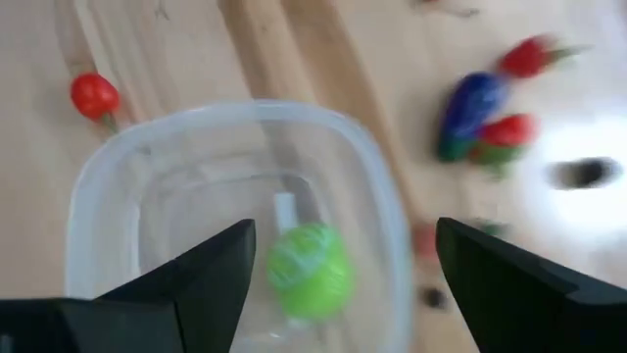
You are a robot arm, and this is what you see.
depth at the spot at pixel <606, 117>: 292mm.
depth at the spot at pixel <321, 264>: 186mm.
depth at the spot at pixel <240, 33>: 228mm.
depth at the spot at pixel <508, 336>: 71mm.
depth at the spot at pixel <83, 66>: 204mm.
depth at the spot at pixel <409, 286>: 231mm.
